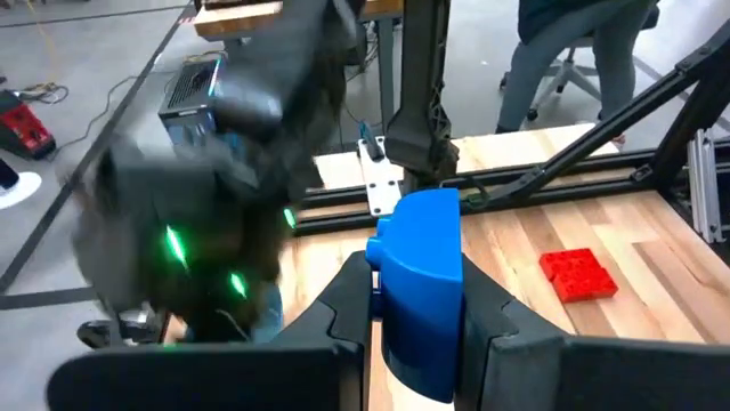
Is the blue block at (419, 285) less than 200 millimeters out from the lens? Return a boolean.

True

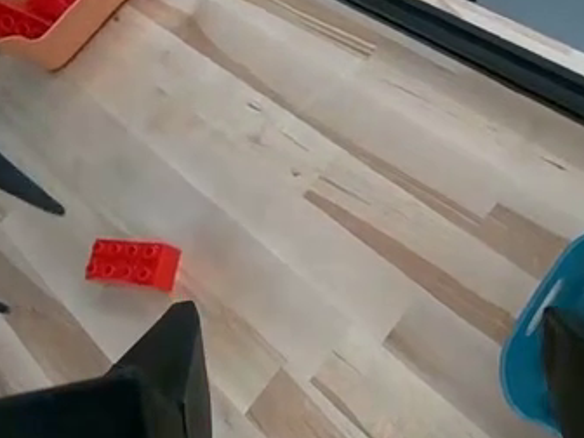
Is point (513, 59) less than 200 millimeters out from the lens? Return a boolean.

False

